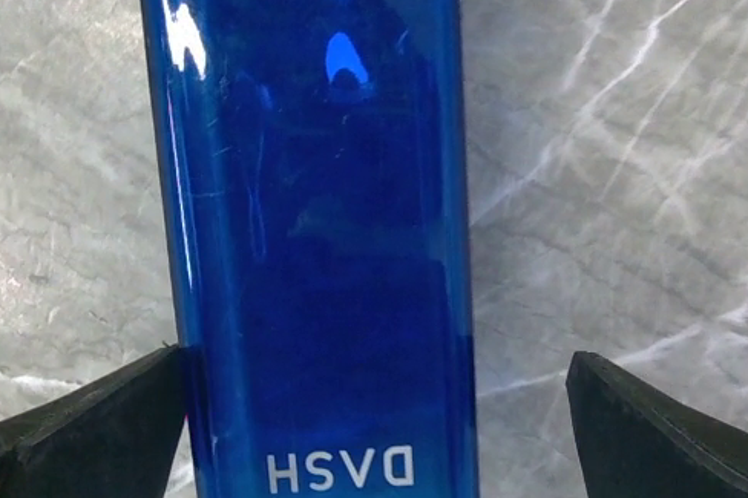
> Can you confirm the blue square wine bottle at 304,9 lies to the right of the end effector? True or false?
False.
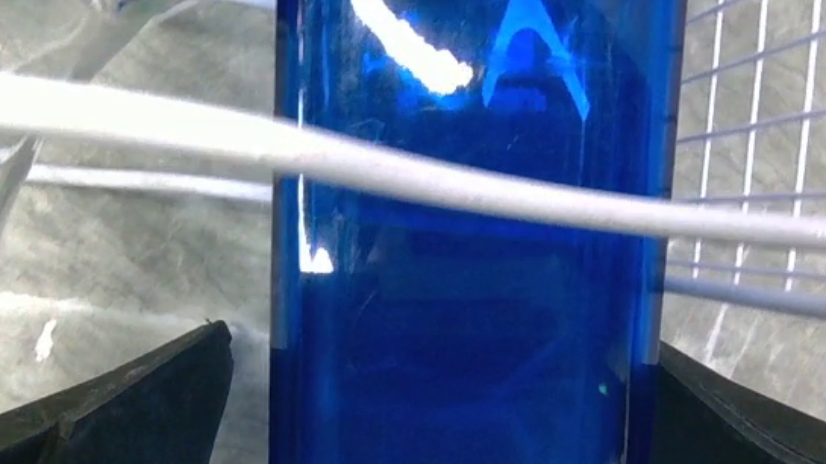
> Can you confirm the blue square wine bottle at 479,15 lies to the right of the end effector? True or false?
True.
